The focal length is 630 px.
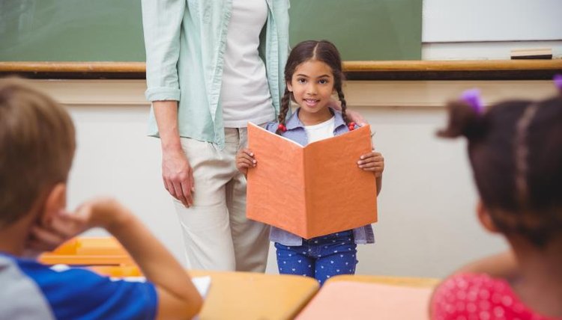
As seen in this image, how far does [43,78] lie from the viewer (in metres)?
2.74

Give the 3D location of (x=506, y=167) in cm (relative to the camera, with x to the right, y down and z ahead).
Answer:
(26, 1, 72)

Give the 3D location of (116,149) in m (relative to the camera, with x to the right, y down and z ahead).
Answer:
(-0.74, -0.05, 2.86)

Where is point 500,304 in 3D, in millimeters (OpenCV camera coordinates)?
(298, 197, 863)

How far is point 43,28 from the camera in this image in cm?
271

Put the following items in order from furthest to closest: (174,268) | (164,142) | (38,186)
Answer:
1. (164,142)
2. (174,268)
3. (38,186)

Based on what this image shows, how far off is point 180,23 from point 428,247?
1.46 metres

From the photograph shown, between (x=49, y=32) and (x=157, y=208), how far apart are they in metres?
0.90

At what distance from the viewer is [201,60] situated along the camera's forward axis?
6.57 ft

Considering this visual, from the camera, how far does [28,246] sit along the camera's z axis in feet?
3.07

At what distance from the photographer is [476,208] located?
0.84 metres

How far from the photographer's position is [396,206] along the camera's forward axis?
270 centimetres

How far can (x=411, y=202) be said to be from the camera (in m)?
2.70

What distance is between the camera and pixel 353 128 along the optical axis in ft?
6.66

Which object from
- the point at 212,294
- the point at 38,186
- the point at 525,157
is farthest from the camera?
the point at 212,294

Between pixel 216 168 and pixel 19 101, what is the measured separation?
3.80ft

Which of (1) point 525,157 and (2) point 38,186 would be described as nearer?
(1) point 525,157

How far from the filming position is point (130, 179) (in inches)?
113

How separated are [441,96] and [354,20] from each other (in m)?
0.46

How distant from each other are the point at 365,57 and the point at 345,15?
0.19 metres

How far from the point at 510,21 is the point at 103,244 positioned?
5.88 ft

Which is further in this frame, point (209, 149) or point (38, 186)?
point (209, 149)

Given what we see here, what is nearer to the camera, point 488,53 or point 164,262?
point 164,262
